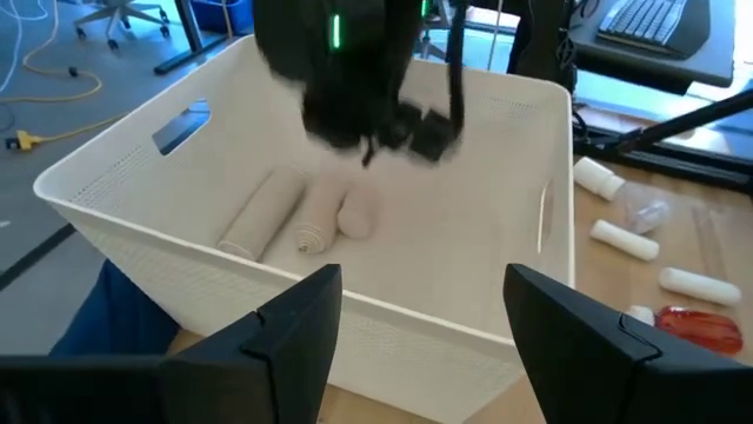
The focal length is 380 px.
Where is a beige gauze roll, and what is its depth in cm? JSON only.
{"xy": [260, 219], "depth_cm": 50.0}
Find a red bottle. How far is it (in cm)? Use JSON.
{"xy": [704, 329], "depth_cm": 41.6}
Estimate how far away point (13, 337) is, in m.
1.331
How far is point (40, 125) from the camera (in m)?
2.226
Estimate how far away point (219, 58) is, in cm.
41.0
